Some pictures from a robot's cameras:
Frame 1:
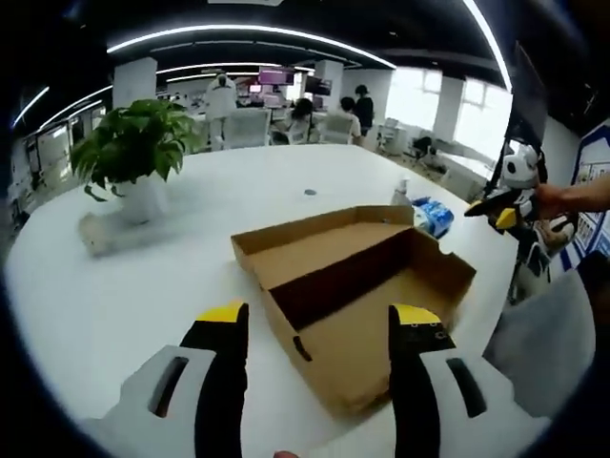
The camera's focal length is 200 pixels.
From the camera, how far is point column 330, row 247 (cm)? Around 32.7 cm.
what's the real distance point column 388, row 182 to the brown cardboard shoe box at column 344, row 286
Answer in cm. Around 62.3 cm.
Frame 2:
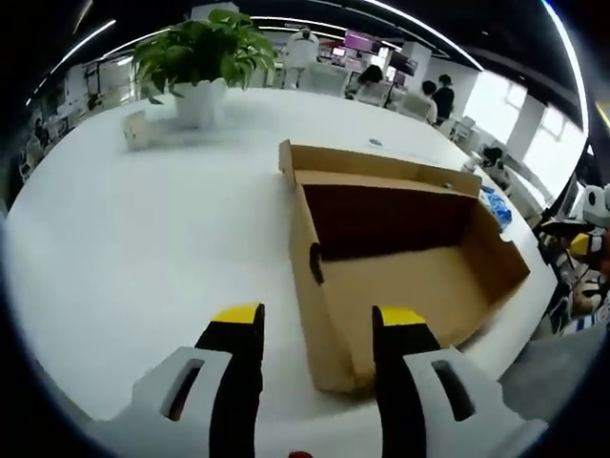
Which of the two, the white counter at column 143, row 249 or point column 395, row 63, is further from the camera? Point column 395, row 63.
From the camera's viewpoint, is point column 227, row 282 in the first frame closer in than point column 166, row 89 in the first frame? Yes.
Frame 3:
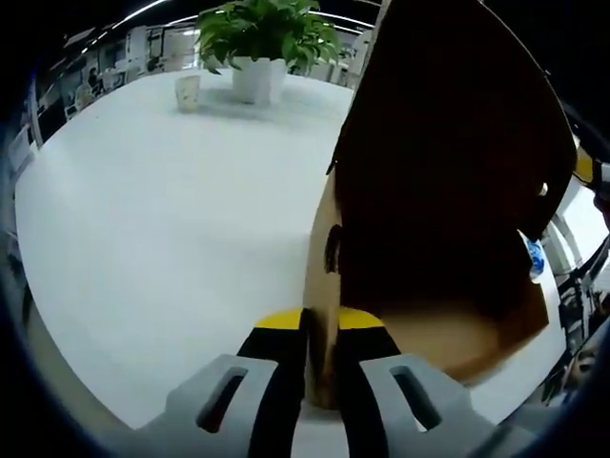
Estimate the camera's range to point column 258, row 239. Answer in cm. Around 19.5 cm.
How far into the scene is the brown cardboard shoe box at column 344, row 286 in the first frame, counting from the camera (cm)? Around 31.6 cm.
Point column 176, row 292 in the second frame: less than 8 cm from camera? No.
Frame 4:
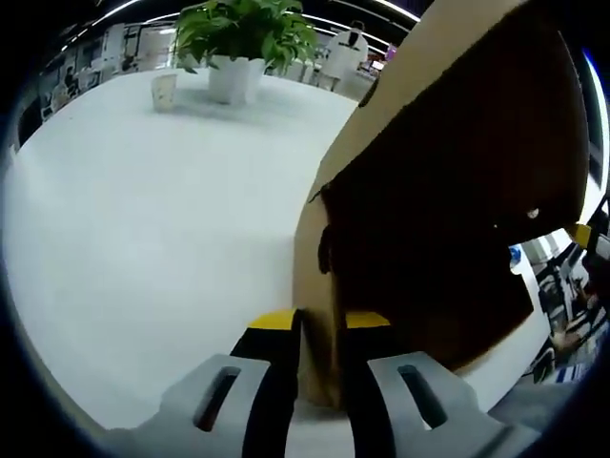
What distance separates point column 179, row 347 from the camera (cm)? Around 10.8 cm.
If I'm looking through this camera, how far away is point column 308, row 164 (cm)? Around 31.2 cm.
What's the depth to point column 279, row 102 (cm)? Around 50.0 cm.
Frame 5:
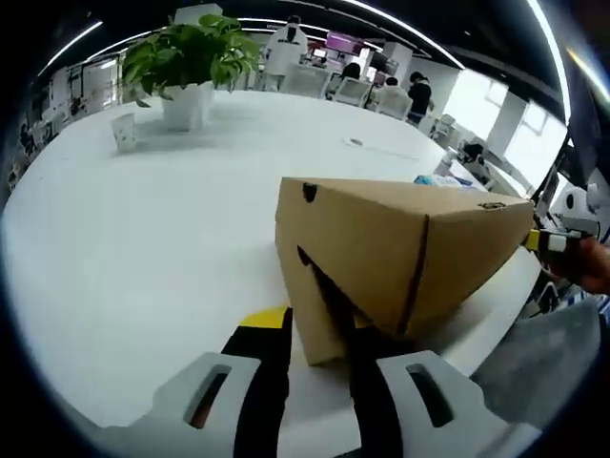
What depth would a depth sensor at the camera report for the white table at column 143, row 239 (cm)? Around 19.2 cm.
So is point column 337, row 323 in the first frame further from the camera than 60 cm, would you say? No.
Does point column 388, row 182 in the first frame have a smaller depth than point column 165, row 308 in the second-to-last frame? No.
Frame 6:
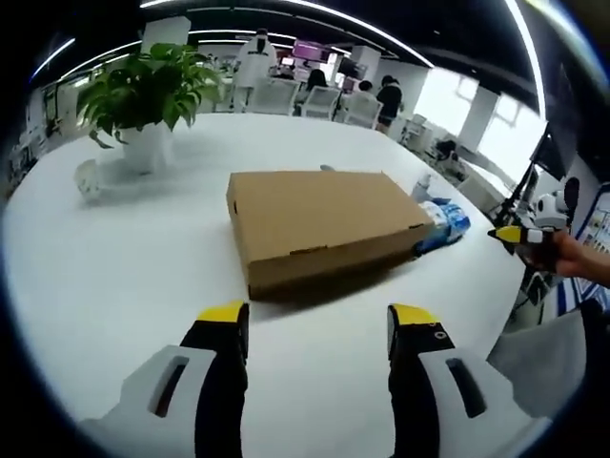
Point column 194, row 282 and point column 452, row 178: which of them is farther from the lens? Point column 452, row 178.
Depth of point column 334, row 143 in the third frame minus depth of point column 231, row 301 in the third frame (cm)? Around 21.1 cm.
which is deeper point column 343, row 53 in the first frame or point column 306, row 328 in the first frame Point column 343, row 53 in the first frame.
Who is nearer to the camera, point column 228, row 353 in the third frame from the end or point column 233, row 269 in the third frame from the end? Point column 228, row 353 in the third frame from the end.
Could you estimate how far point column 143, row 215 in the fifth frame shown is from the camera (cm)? Around 21.4 cm.
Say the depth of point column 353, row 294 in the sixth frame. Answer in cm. Around 27.6 cm.
